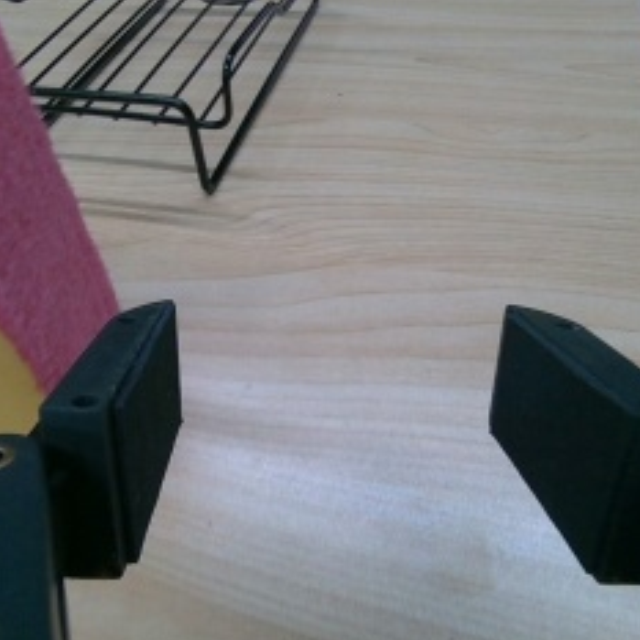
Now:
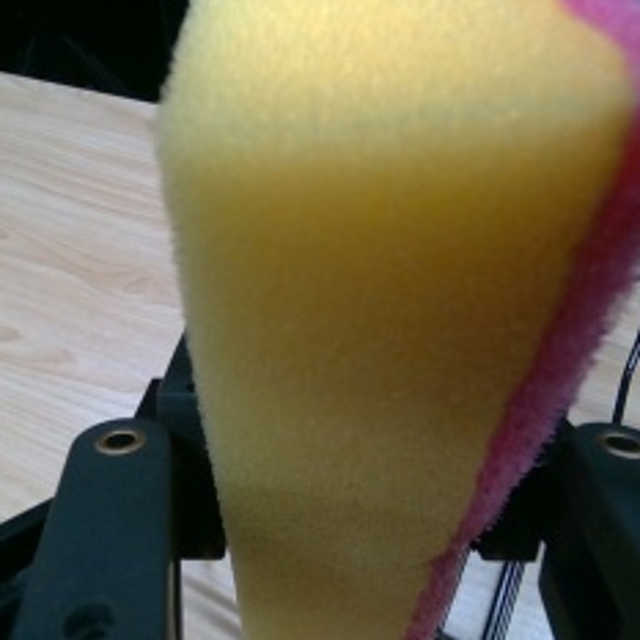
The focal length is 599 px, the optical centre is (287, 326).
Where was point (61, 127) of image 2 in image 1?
out of view
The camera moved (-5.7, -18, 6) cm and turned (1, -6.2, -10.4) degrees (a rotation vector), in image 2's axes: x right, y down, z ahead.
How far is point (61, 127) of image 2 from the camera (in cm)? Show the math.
Match in image 1: out of view, so can't triangulate
Depth ≈ 46.7 cm
